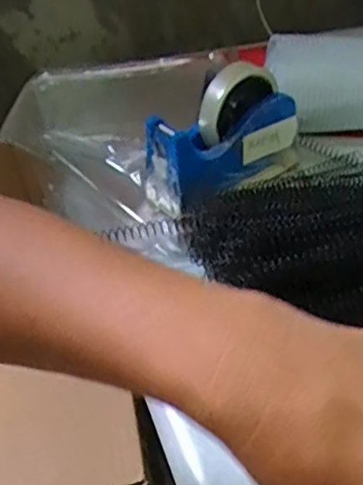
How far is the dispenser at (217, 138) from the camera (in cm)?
57.8
